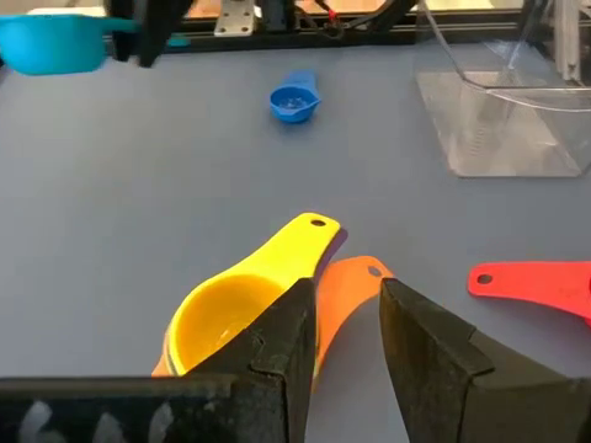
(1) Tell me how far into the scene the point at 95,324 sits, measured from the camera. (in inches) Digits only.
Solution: 11.2
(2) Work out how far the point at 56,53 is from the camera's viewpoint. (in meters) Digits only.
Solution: 0.256
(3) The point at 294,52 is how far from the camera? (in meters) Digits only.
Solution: 0.559
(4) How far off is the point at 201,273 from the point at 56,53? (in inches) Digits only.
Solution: 6.8
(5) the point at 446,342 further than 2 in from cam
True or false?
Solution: True
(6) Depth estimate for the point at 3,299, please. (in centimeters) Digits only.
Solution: 30.1
